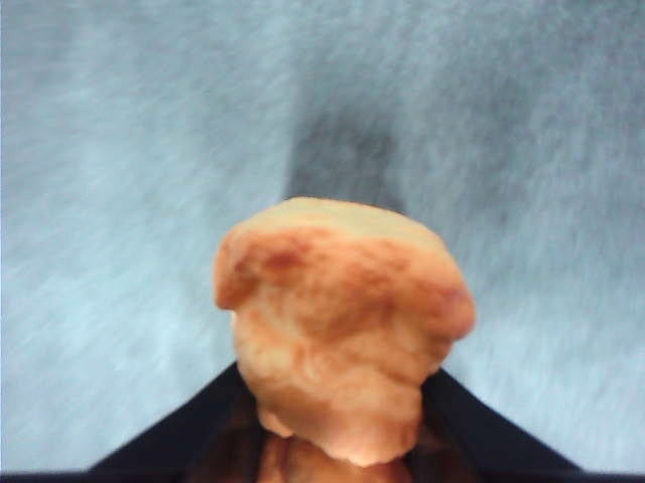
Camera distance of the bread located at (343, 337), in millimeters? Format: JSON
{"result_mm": 79}
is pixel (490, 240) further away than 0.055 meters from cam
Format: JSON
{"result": true}
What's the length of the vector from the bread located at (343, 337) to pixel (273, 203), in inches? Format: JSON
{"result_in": 2.5}
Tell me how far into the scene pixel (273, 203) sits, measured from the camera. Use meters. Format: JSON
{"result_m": 0.132}
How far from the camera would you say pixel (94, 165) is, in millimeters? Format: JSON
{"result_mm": 136}
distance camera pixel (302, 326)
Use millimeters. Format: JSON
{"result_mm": 79}
